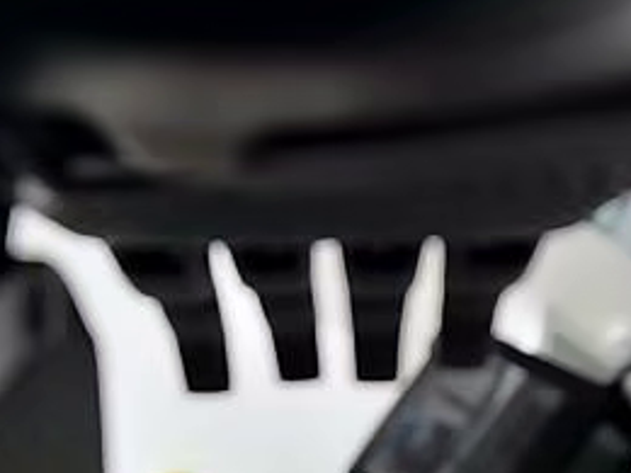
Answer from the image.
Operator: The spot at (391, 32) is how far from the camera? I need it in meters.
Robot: 0.055 m, roughly.
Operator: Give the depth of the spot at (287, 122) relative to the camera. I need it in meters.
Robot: The camera is 0.064 m from the spot at (287, 122).
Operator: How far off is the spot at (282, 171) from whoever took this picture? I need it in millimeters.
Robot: I'd say 70 mm.
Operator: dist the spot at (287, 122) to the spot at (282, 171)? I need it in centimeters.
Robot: Just about 0.7 cm.
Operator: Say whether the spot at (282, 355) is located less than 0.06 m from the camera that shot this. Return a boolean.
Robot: False
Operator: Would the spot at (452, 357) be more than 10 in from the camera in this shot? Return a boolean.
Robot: False
